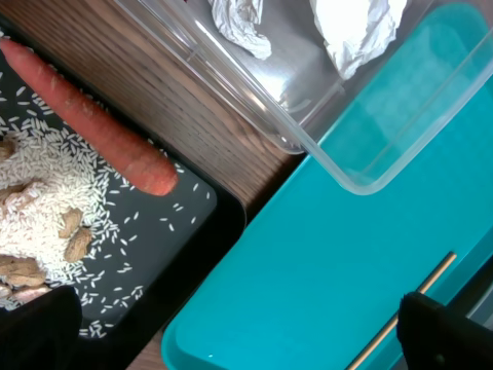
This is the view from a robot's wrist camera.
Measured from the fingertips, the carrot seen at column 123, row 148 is 5.8in away.
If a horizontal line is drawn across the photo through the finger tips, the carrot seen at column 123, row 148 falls above it.
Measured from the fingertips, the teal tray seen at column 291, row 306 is 10.5in away.
